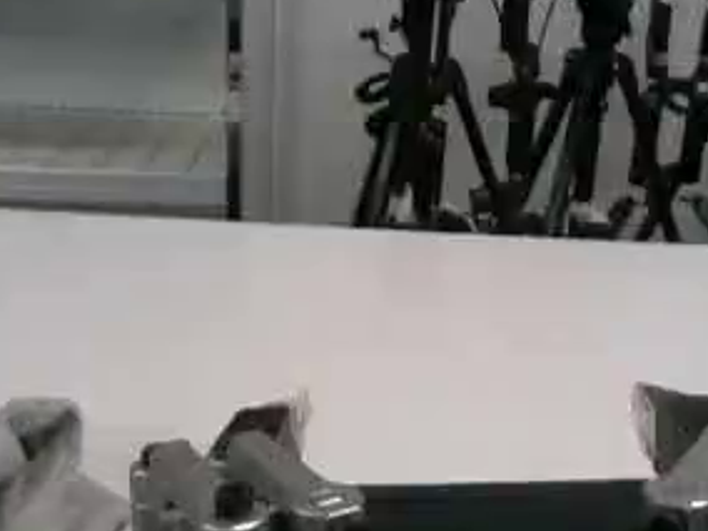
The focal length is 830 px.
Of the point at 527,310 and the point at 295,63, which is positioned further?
the point at 295,63

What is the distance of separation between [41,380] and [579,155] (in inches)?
37.61

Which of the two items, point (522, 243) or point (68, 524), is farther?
point (522, 243)

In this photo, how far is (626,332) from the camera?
1.737 feet

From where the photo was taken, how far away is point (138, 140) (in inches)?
50.62

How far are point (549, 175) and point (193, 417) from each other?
947mm

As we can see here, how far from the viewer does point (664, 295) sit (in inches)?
23.25

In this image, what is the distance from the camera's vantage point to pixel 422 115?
3.579 ft

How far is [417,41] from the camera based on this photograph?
1142mm

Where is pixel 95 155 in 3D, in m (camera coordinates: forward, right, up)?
(1.194, -0.352, 0.153)

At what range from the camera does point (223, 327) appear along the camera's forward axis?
52.9 cm

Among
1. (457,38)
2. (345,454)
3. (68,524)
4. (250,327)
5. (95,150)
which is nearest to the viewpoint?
(68,524)

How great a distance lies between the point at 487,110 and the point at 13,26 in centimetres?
82.5

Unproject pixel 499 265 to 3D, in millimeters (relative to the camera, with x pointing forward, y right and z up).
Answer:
(637, 115, 0)

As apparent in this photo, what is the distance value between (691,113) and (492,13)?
451 mm

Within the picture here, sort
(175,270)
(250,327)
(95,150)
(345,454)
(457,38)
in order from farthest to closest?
(457,38) → (95,150) → (175,270) → (250,327) → (345,454)

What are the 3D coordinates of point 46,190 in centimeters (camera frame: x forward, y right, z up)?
(108.8, -38.1, 9.5)

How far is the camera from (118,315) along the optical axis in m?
0.542

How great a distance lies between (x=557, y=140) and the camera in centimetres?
125.9

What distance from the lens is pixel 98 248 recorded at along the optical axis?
2.136 feet

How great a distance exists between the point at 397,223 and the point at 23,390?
0.758m

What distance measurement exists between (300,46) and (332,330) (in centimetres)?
115.0

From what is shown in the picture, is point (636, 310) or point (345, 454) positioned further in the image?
point (636, 310)
